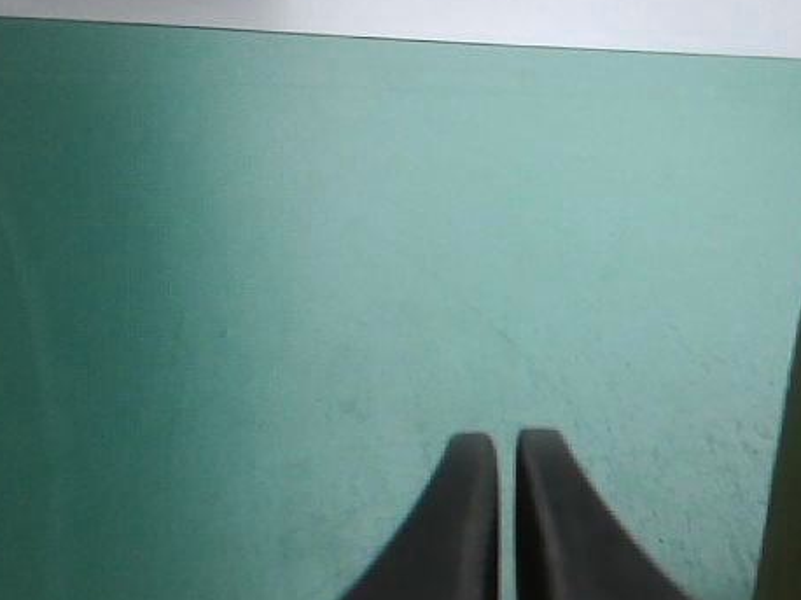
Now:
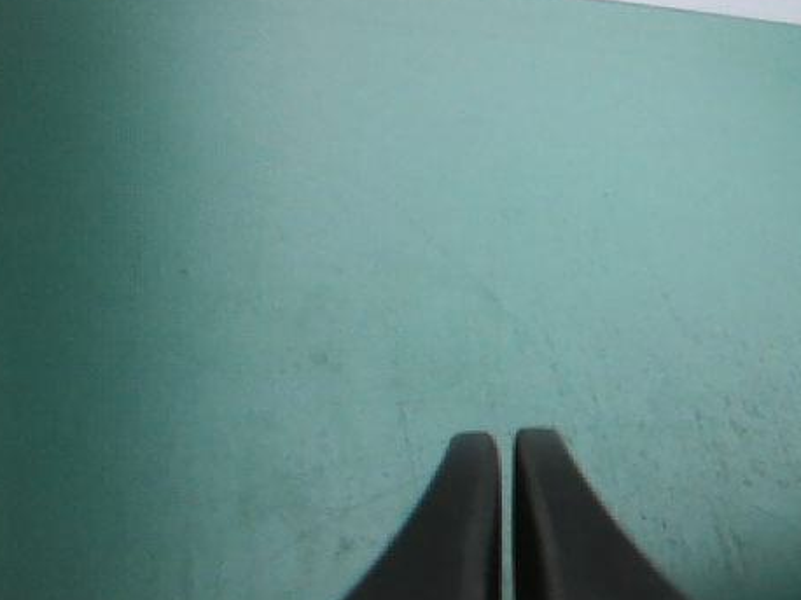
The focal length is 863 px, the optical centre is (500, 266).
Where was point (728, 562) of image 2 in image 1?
[745, 579]
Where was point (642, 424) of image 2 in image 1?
[656, 451]
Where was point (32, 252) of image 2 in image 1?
[85, 326]
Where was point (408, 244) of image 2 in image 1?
[426, 294]
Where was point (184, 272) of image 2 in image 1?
[221, 334]
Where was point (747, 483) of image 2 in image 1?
[761, 503]
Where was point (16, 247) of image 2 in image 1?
[70, 322]
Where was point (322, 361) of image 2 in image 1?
[351, 409]
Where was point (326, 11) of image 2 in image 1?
[341, 82]
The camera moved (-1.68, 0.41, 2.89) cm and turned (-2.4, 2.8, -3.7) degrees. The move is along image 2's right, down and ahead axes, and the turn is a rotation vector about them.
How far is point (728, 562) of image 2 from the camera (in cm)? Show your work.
Match in image 1: (745, 579)
Lens distortion: small
Corrected for the turn = (745, 579) rotated by (2.4, -2.8, 3.7) degrees = (678, 549)
Shift in x = 678 − 728 = -50 px
Pixels from centre = 678 − 500 = 178 px
Depth = (focal length × move right − pixels from centre × move ahead) ÷ shift = (863 × (-1.68) − 178 × 2.89) ÷ (-50) = (-1449.84 − 514.42) ÷ (-50) = -1964.26 ÷ (-50) = 39.3 cm
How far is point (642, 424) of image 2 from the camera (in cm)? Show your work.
Match in image 1: (656, 451)
Lens distortion: small
Corrected for the turn = (656, 451) rotated by (2.4, -2.8, 3.7) degrees = (601, 420)
Shift in x = 601 − 642 = -41 px
Pixels from centre = 601 − 500 = 101 px
Depth = (focal length × move right − pixels from centre × move ahead) ÷ shift = (863 × (-1.68) − 101 × 2.89) ÷ (-41) = (-1449.84 − 291.89) ÷ (-41) = -1741.73 ÷ (-41) = 42.5 cm
